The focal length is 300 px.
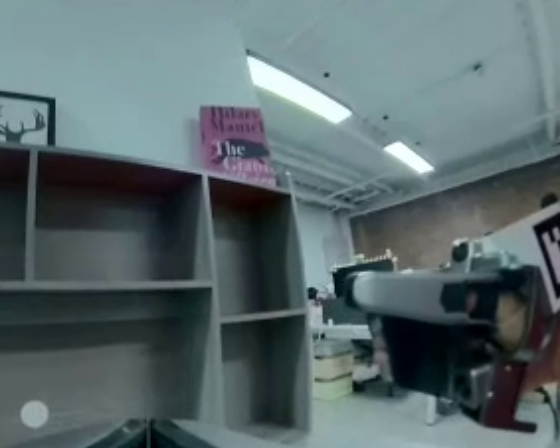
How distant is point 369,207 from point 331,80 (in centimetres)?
337.1

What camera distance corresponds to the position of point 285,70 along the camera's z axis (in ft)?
6.68

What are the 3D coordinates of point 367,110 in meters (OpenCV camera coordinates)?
(0.975, -1.204, 3.406)

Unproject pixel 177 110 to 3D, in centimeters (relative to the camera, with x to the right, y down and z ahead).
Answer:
(-24.4, -30.4, 73.5)

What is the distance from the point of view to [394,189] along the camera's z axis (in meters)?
5.61

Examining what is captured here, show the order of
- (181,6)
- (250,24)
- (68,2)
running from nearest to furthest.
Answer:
(68,2)
(181,6)
(250,24)

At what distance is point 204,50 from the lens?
90.6cm

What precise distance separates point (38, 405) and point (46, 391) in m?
0.03

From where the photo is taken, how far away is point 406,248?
547.5 centimetres

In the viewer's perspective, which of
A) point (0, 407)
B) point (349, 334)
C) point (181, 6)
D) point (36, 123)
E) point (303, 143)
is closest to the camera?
point (0, 407)

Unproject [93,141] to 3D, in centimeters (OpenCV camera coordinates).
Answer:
(-36.8, -18.9, 53.4)

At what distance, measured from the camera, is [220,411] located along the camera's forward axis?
0.46 meters

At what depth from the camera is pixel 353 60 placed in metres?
2.62

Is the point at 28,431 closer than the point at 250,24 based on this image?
Yes

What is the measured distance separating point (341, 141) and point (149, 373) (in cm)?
379.8

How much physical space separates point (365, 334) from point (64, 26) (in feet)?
9.54

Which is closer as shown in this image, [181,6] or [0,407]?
[0,407]

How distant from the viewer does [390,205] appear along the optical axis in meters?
5.70

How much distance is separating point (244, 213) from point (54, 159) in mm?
487

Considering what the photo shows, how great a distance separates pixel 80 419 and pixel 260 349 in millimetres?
454

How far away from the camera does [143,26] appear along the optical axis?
0.75 m

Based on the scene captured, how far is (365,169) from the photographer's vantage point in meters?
4.84

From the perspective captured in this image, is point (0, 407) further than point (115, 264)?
No
